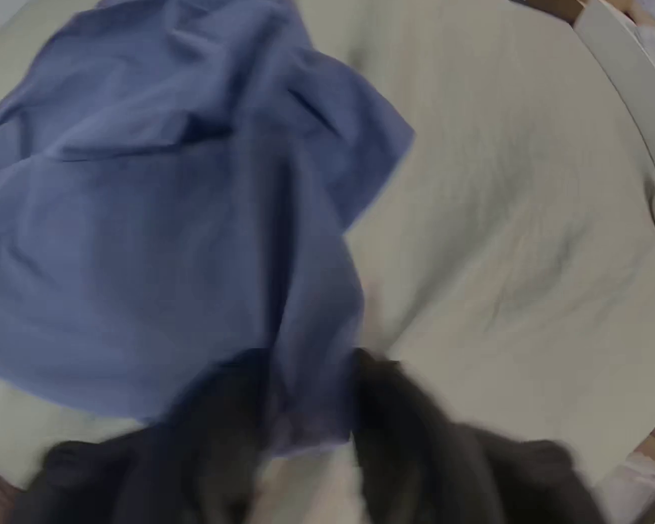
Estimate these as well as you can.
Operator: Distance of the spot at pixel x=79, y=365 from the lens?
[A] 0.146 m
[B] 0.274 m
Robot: [A] 0.146 m
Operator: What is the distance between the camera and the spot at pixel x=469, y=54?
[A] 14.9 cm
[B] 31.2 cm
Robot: [A] 14.9 cm
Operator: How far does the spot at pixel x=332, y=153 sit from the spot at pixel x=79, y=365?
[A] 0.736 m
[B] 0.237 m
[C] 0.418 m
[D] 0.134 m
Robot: [B] 0.237 m
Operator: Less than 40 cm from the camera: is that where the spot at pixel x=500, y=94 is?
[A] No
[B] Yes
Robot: [B] Yes
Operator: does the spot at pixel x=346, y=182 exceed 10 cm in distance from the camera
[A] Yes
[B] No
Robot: [A] Yes
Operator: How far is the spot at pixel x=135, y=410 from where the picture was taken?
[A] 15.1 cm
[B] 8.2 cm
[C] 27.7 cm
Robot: [A] 15.1 cm
